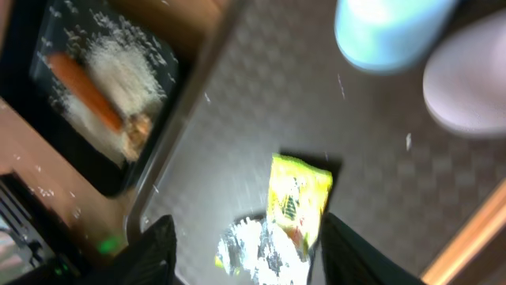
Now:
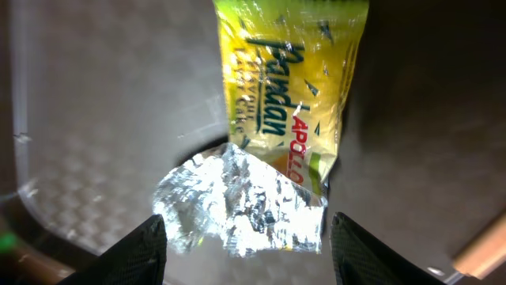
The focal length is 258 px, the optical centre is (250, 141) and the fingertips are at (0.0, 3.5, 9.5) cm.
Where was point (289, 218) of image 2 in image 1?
[289, 265]
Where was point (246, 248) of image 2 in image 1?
[263, 283]
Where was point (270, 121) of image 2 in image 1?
[288, 212]
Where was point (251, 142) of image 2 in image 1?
[277, 220]
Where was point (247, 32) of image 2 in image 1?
[285, 172]
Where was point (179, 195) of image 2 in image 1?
[233, 242]
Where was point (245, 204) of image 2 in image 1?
[268, 254]
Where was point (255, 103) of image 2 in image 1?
[283, 202]
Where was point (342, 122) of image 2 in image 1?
[325, 218]
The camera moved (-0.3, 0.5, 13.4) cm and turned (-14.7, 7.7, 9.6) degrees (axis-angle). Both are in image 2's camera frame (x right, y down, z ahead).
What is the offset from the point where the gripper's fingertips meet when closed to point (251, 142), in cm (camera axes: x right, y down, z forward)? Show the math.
Match in image 1: (277, 220)
Lens distortion: small
Without the rotation = (277, 220) rotated by (14.7, -7.7, -9.6) degrees = (249, 149)
Shift in y = 149 - 142 = 7 px, too small to triangulate
Depth by eye: about 11.2 cm
Right of the camera = (x - centre x) * depth / focal length = (251 - 250) * 11.2 / 258 = 0.0 cm
Down from the camera = (y - centre y) * depth / focal length = (142 - 141) * 11.2 / 258 = 0.0 cm
From the fingertips = (right, down, depth) - fingertips = (0.0, 0.0, 11.2) - (0.0, 3.5, 9.5) = (0.0, -3.5, 1.7) cm
Is that point where the fingertips would close? no
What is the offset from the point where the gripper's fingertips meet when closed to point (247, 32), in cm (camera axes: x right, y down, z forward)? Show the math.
Match in image 1: (285, 172)
Lens distortion: small
Without the rotation = (285, 172) rotated by (14.7, -7.7, -9.6) degrees = (249, 102)
Shift in y = 102 - 32 = 70 px
Pixels from centre = 102 - 141 = -39 px
Depth = (focal length * move down - pixels from centre * move ahead) / shift = (258 * 0.5 - (-39) * 13.4) / 70 = (129 - (-522.6)) / 70 = 651.6 / 70 = 9.3 cm
Right of the camera = (x - centre x) * depth / focal length = (247 - 250) * 9.3 / 258 = -0.1 cm
Down from the camera = (y - centre y) * depth / focal length = (32 - 141) * 9.3 / 258 = -3.9 cm
From the fingertips = (right, down, depth) - fingertips = (-0.1, -3.9, 9.3) - (0.0, 3.5, 9.5) = (-0.1, -7.4, -0.2) cm
Is that point where the fingertips would close? no
